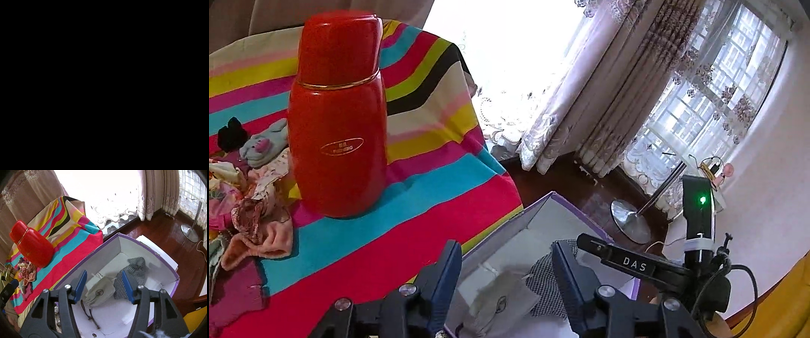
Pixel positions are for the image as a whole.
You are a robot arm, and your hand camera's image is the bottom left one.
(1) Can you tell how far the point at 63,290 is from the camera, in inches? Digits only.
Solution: 3
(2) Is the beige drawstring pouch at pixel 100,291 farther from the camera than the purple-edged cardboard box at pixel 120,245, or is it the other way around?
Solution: purple-edged cardboard box
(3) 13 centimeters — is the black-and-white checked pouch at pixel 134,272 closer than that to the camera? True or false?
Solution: False.
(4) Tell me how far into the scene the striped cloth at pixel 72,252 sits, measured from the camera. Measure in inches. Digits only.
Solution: 11
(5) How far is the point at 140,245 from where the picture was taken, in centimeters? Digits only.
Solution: 22
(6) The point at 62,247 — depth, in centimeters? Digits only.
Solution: 31
